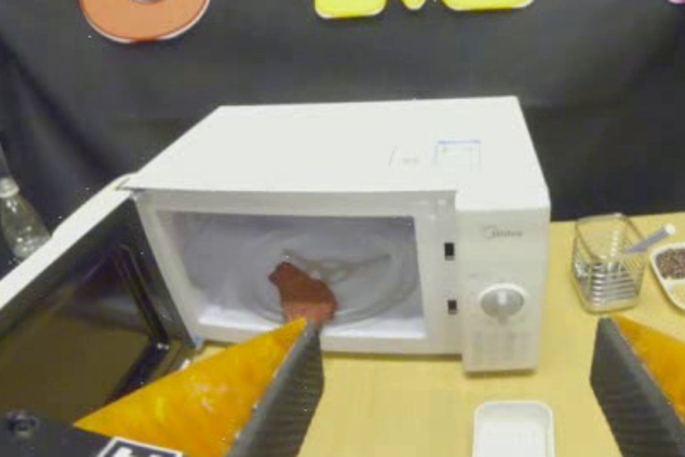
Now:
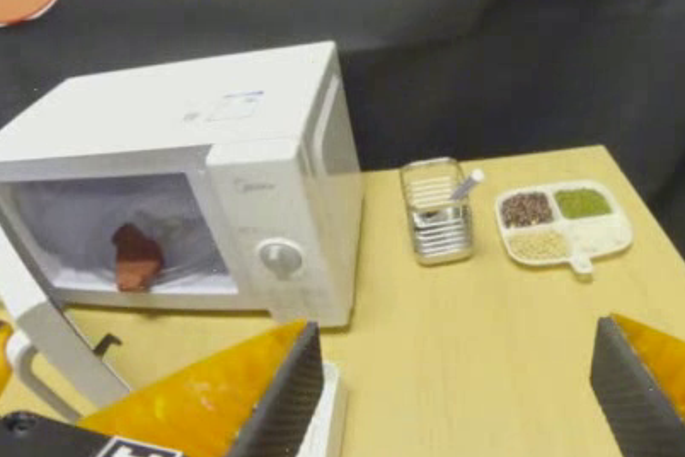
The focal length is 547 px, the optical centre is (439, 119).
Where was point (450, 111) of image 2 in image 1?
[594, 170]
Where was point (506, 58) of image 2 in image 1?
[650, 121]
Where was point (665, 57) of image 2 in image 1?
out of view
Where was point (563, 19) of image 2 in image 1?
out of view
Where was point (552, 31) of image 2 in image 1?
out of view
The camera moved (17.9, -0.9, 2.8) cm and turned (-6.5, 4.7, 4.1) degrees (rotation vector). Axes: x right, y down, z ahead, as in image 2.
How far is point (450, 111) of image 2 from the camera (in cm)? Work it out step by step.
Same point in image 1: (594, 170)
Lens distortion: too large to triangulate
Estimated depth ~ 94.8 cm
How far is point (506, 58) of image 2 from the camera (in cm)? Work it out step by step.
Same point in image 1: (650, 121)
Lens distortion: too large to triangulate
Estimated depth ~ 91.1 cm
